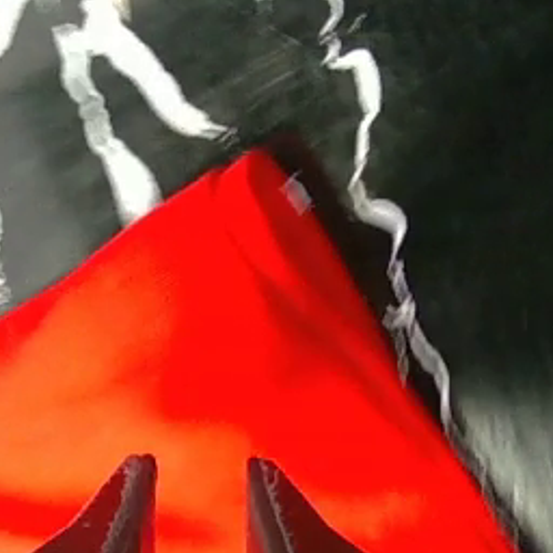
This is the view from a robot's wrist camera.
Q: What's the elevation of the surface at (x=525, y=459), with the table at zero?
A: It's 0.0 cm up.
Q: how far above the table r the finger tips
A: I'd estimate 2.4 cm.
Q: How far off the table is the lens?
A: The camera is at 13.2 cm.
